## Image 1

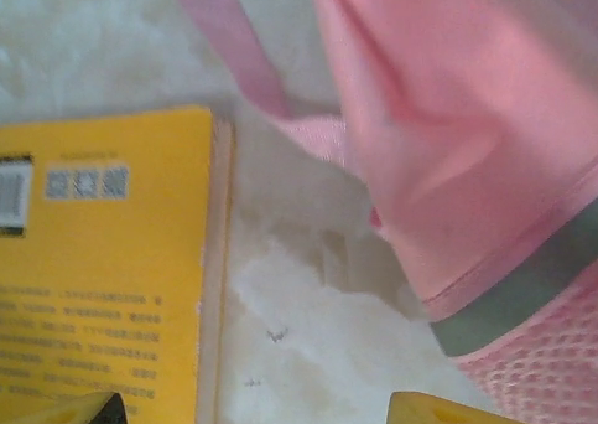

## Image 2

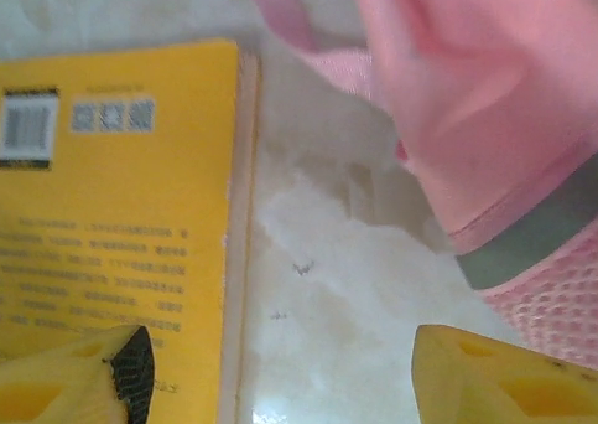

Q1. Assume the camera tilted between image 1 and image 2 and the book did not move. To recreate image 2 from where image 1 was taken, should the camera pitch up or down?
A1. down

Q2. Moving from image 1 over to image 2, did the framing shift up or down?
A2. down

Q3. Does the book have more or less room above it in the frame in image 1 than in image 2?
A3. more

